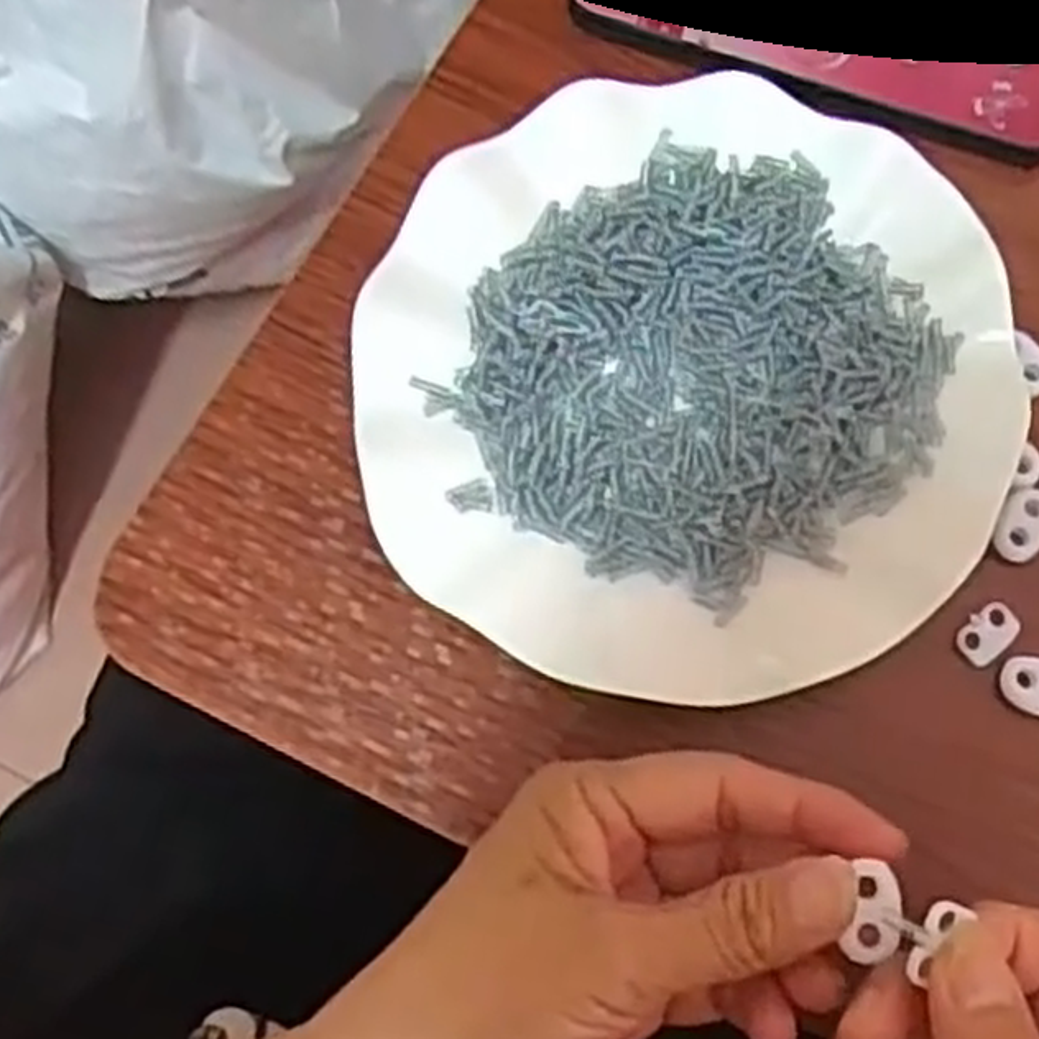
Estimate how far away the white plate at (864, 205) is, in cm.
36.4
